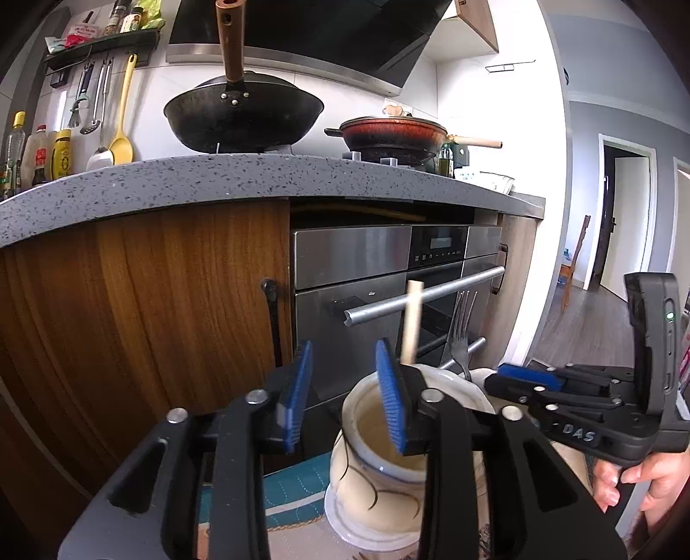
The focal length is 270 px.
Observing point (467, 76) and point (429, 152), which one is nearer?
point (429, 152)

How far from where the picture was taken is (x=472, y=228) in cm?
52.4

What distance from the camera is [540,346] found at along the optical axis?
4.202ft

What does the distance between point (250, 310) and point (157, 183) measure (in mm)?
176

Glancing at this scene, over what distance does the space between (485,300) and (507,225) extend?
0.230 meters

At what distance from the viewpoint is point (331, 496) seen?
170 millimetres

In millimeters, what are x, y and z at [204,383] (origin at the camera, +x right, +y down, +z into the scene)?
(-172, 127, 283)

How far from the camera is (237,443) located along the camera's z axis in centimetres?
5.6

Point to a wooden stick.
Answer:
[412,321]

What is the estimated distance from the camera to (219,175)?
0.205 metres

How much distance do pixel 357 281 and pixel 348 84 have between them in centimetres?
87.7

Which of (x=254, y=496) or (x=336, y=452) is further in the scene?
(x=336, y=452)

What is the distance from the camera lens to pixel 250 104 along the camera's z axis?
1.172ft

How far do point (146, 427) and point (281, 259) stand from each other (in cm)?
30.0

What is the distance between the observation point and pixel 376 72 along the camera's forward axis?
0.773m

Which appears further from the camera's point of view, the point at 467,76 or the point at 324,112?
the point at 467,76

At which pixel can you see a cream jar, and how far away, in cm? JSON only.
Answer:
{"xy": [380, 470], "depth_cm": 9.3}

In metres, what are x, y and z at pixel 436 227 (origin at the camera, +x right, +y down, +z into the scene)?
(0.171, -0.099, 0.447)

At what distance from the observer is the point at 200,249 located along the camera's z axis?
0.241 meters
